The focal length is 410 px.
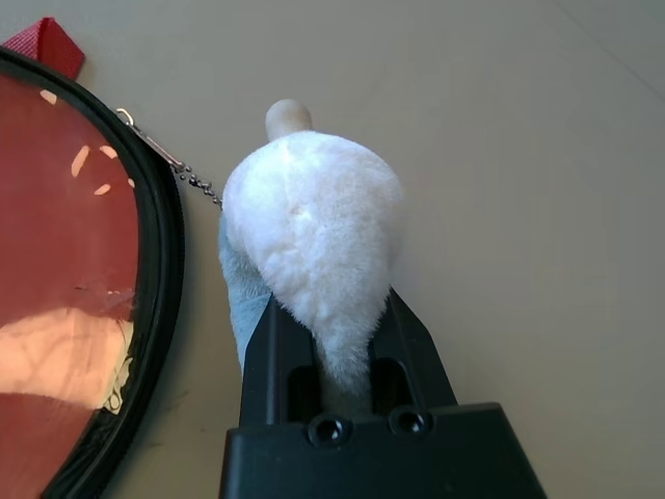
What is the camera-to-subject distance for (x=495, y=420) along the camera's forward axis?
0.217 feet

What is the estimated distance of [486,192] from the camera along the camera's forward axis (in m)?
0.229

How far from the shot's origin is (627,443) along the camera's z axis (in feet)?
0.734

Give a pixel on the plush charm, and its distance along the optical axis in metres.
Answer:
(311, 238), 0.102 metres

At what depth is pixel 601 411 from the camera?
22.3cm

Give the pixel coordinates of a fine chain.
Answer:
(170, 162)

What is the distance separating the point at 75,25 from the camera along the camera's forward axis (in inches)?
7.22

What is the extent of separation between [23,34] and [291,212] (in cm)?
15.6

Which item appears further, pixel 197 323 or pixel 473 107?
pixel 473 107

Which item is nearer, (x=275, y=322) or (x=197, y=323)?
(x=275, y=322)

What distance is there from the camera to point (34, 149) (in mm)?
160

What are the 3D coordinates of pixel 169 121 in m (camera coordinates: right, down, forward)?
(-0.071, -0.058, 0.185)

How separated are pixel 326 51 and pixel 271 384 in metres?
0.187

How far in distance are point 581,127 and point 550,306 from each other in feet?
0.400

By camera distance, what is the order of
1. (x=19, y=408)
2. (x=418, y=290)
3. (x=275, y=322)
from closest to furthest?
(x=275, y=322) < (x=19, y=408) < (x=418, y=290)

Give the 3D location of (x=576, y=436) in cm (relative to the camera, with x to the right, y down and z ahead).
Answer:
(13.2, 9.9, 21.5)

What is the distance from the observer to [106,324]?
15.2cm

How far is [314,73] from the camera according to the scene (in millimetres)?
211

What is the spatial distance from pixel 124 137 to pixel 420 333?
5.44 inches
